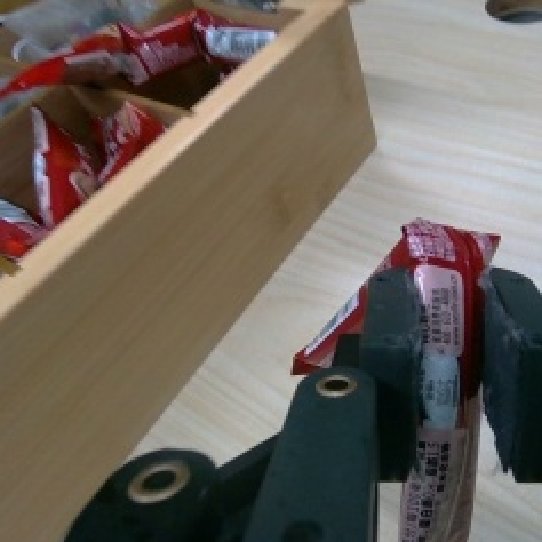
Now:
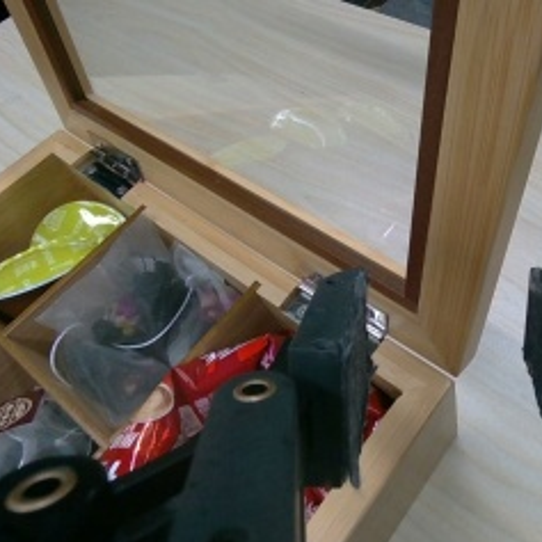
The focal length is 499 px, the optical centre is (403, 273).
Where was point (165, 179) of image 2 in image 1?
out of view
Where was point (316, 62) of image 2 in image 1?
out of view
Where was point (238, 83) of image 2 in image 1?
out of view
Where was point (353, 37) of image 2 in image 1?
out of view
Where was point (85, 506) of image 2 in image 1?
on the gripper
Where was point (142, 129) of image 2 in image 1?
out of view
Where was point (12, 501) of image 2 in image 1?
on the gripper
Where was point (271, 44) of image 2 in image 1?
out of view
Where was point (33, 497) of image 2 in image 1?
on the gripper
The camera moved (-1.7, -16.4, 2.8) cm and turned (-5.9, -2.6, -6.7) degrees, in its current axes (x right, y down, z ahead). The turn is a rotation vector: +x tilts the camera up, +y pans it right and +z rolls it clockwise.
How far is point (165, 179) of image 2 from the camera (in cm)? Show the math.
Match in image 1: out of view, so can't triangulate
Depth ≈ 20.7 cm
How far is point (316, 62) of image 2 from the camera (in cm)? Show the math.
Match in image 1: out of view, so can't triangulate
Depth ≈ 36.5 cm
